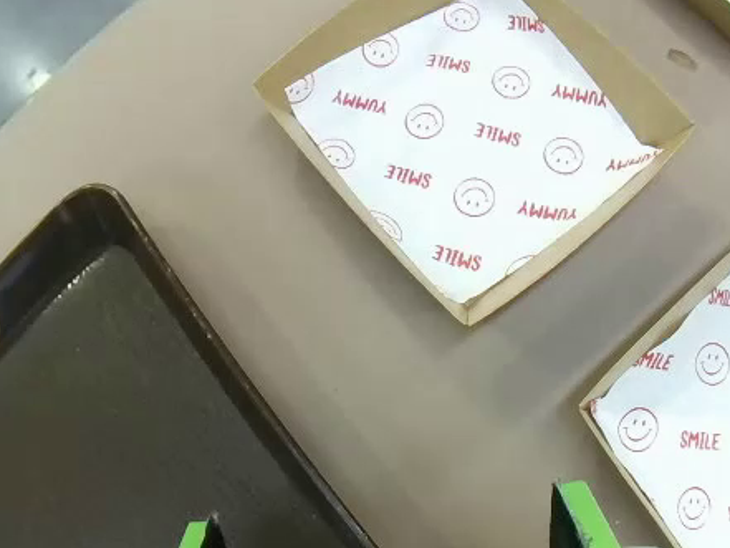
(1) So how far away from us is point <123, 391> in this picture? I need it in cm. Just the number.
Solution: 25.8
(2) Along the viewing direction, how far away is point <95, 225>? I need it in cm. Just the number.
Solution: 27.6
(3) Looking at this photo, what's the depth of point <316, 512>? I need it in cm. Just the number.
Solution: 23.1
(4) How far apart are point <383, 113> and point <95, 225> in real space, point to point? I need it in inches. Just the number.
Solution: 5.9
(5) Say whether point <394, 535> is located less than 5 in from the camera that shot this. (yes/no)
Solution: no
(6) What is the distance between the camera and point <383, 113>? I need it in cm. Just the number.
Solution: 27.2
